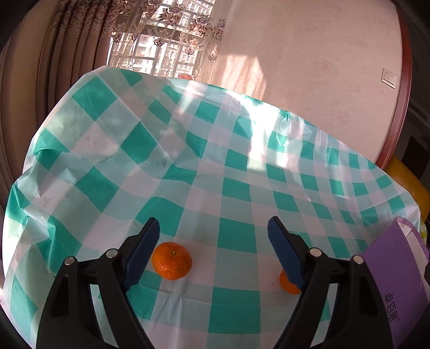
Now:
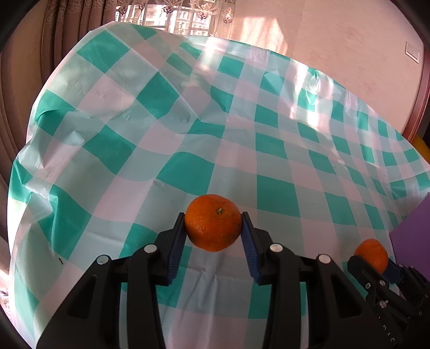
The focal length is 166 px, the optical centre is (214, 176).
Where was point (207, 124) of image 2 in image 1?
[181, 169]
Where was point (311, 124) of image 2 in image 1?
[280, 165]
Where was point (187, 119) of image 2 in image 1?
[163, 165]
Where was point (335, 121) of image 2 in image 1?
[304, 159]
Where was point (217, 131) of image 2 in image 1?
[189, 177]
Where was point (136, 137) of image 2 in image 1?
[119, 180]
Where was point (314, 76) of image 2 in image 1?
[286, 118]
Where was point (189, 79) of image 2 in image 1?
[166, 127]
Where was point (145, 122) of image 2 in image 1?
[127, 166]
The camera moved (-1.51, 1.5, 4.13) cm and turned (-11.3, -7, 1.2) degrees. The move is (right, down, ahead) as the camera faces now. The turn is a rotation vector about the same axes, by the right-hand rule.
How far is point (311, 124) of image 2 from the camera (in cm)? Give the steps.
In image 1: (280, 165)
Lens distortion: too large to triangulate
Depth ~ 37.2 cm
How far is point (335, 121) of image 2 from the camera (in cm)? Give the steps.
In image 1: (304, 159)
Lens distortion: too large to triangulate
Depth ~ 36.2 cm
